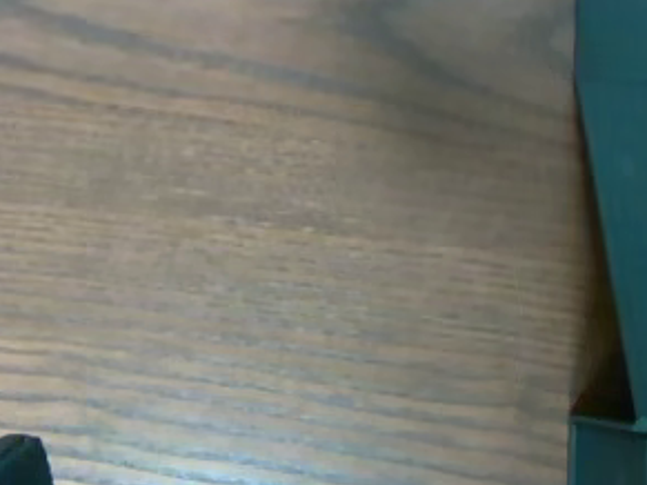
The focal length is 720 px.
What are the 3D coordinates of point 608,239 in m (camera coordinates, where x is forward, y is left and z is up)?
(0.290, -0.118, 0.001)

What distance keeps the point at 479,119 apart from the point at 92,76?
0.626ft

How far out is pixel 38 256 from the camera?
34.6 cm

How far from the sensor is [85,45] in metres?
0.363

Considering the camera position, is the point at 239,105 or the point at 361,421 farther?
the point at 239,105

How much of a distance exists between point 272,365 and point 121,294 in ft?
0.254

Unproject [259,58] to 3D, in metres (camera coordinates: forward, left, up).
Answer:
(0.358, 0.031, 0.091)

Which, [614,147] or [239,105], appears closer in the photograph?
[614,147]

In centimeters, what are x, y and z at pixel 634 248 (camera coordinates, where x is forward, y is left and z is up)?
(28.8, -12.8, -0.2)

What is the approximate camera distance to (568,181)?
341 mm

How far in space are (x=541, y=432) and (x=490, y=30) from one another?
0.645ft

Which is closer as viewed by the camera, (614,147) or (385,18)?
(614,147)

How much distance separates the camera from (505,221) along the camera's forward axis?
339 mm

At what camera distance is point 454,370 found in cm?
32.9

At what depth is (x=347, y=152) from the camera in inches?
13.72

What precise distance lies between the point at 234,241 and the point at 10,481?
0.832ft

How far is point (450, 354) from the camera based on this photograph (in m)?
0.330

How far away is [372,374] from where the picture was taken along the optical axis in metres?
0.330

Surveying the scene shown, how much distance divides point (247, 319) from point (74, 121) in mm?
129

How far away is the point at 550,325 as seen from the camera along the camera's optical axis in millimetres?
330

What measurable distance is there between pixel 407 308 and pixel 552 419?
0.270ft
